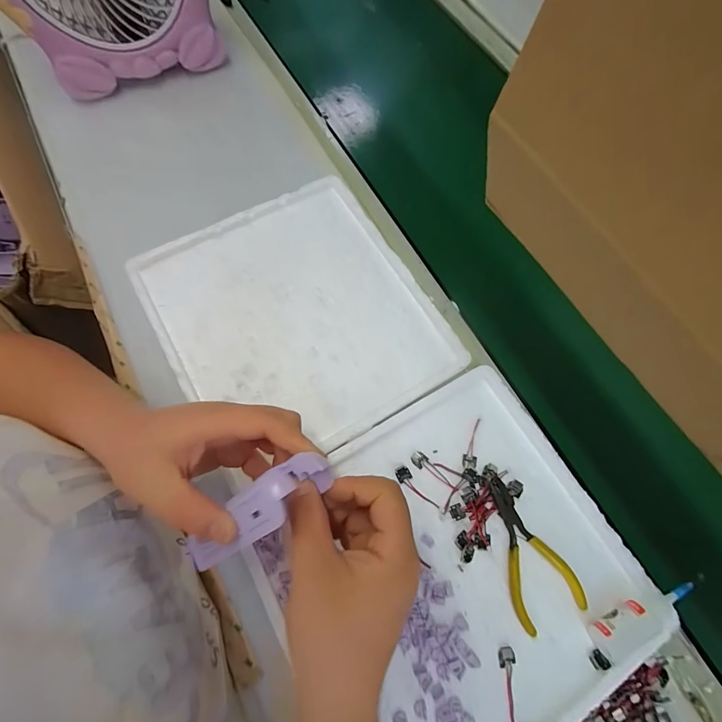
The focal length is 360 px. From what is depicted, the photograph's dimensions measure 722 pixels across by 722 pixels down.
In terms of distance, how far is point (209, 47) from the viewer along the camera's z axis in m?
0.48

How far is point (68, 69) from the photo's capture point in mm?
446

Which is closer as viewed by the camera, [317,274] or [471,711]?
[471,711]

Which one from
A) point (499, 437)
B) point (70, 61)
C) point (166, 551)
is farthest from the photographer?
point (70, 61)

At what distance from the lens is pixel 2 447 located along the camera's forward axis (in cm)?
21.2

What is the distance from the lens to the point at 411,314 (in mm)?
374

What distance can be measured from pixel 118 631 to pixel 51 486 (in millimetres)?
88

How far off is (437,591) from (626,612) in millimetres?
143

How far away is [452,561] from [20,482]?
0.30m

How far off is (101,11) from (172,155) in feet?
0.58

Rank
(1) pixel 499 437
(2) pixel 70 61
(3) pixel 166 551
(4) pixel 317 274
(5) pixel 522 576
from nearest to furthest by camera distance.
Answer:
1. (3) pixel 166 551
2. (5) pixel 522 576
3. (1) pixel 499 437
4. (4) pixel 317 274
5. (2) pixel 70 61

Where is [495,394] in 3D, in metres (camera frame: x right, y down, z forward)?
(0.128, 0.032, 0.344)

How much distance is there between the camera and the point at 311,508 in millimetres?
200

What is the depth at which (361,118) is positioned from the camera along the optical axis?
958 mm

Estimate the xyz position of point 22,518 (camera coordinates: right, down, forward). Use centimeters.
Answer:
(-17.8, 8.3, 19.0)

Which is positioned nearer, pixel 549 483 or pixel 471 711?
pixel 471 711

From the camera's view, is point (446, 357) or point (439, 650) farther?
point (446, 357)

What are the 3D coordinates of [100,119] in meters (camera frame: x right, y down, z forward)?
(-0.340, -0.316, 0.471)

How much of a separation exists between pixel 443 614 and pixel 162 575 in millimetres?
208

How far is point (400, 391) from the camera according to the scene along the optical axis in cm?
34.1

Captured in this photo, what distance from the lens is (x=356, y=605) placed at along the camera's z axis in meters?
0.18

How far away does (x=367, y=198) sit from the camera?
452 mm

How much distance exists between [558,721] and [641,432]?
0.24 meters
